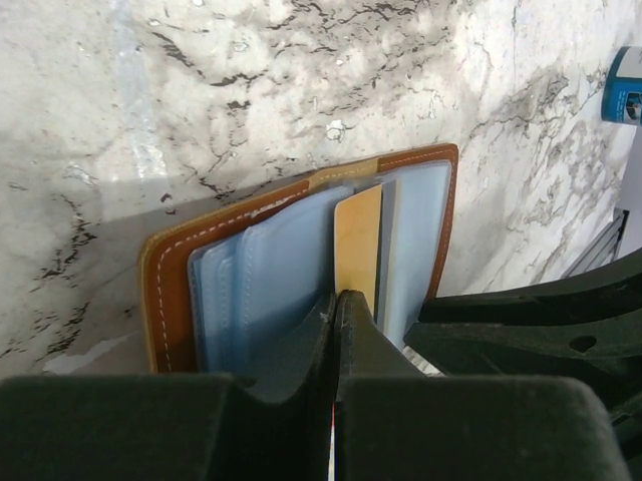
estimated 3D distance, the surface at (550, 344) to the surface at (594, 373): 2 centimeters
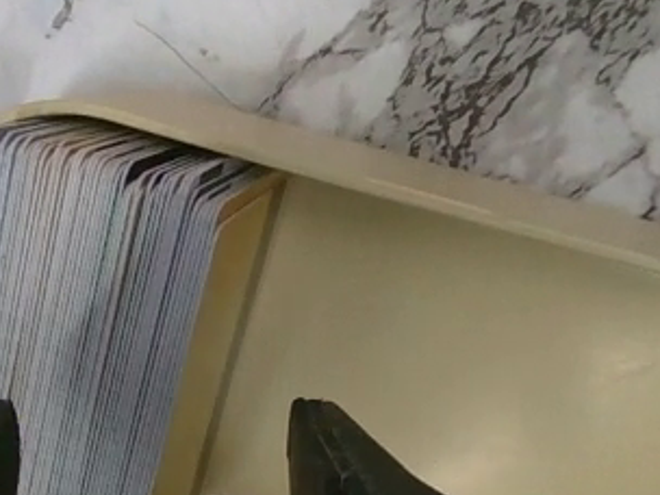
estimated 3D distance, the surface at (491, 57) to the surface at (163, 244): 8 centimeters
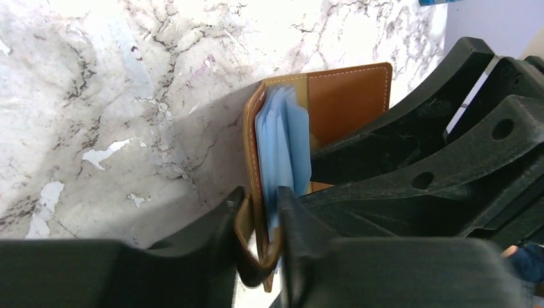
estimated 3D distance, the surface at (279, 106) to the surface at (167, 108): 5 centimeters
